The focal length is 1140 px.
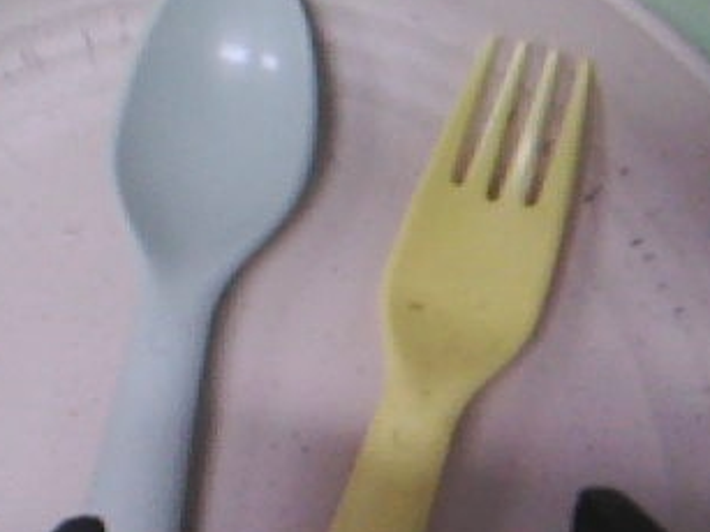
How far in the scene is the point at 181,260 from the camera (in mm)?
188

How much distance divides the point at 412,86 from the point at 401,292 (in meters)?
0.039

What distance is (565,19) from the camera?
183mm

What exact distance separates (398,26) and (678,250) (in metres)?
0.061

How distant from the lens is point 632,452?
184 mm

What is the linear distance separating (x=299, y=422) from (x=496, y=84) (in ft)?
0.212

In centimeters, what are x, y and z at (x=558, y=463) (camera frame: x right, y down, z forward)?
(3.3, 3.2, 18.4)

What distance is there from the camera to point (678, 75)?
17.6 centimetres

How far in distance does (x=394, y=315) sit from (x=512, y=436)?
2.8cm

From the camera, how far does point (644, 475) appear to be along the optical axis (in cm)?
18.3

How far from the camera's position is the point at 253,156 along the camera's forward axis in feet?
0.629

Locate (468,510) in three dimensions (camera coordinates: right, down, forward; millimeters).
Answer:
(18, 39, 182)

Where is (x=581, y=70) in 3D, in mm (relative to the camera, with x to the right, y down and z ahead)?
(37, -32, 186)

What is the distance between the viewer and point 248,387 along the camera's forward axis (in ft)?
0.610

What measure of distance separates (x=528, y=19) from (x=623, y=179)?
31 mm

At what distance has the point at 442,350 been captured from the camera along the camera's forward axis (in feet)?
0.588

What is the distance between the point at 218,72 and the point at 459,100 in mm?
41

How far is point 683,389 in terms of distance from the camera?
0.185 meters
